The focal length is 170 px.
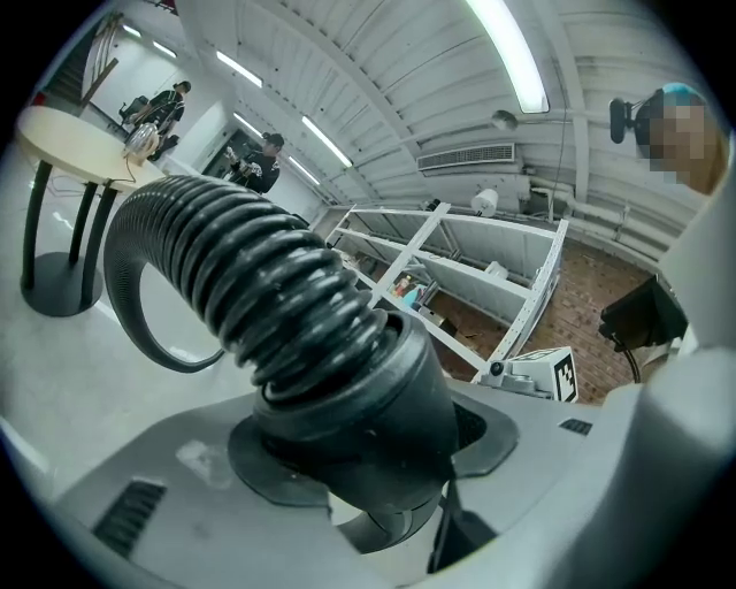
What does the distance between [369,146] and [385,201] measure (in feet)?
4.310

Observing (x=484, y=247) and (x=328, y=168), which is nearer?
(x=484, y=247)

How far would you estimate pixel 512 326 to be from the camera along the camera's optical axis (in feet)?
2.218

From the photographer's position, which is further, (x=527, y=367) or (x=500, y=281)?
(x=500, y=281)

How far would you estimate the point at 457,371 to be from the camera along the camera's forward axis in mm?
1310

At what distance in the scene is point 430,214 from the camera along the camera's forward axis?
1452mm

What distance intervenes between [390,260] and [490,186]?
59.82 inches

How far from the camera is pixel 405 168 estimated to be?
250.7 cm

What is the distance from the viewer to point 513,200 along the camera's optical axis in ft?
4.347

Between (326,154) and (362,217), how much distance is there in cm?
239.9

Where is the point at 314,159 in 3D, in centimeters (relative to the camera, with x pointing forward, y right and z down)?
(413.1, -163.0, -384.4)

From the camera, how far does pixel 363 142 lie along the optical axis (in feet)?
8.008

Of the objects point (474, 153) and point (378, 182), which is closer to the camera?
point (474, 153)

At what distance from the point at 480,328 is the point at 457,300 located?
36.5 cm

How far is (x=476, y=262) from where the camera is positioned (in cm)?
160.0

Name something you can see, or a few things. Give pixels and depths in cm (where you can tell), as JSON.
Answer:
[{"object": "smooth black cuff", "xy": [391, 391]}, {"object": "hose", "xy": [266, 288], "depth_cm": 5.7}]

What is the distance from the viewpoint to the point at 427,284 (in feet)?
6.161

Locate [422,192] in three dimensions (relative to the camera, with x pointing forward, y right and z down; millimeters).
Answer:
(2796, 914, -1803)
